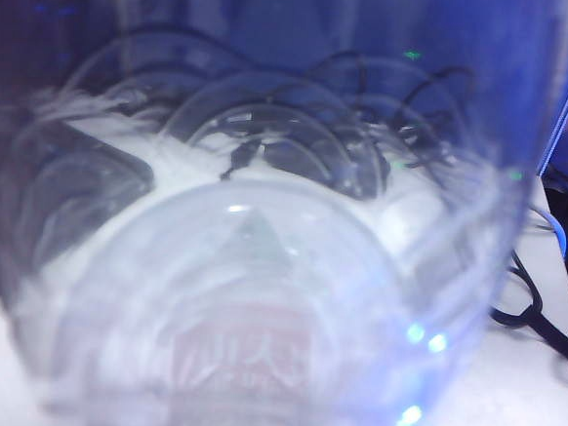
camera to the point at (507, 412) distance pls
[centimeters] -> approx. 21.0 centimetres
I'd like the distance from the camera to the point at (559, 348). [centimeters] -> approx. 24.1 centimetres
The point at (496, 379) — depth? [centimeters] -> approx. 22.5 centimetres
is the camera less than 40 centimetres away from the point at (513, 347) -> yes
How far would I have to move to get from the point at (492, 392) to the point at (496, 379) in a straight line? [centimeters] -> approx. 0.9 centimetres
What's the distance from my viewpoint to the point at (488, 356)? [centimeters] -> approx. 23.6 centimetres
